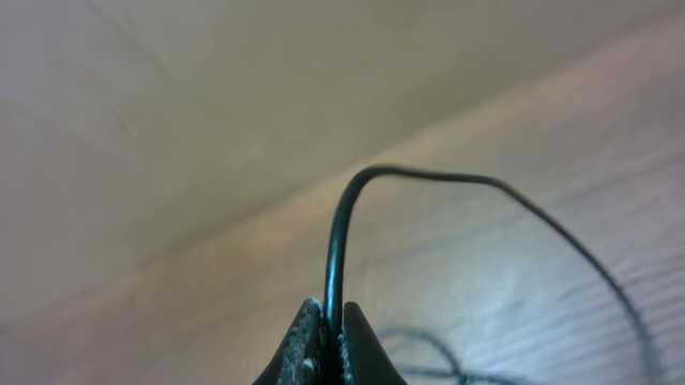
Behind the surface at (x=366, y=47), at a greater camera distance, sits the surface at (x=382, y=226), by 8.0 cm.
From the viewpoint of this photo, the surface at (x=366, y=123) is 46.7 cm away.
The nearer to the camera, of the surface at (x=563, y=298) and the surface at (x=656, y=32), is the surface at (x=563, y=298).
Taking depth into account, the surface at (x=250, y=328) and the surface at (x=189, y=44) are 37.1 cm apart.
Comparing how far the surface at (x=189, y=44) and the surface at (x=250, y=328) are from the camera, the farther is the surface at (x=250, y=328).
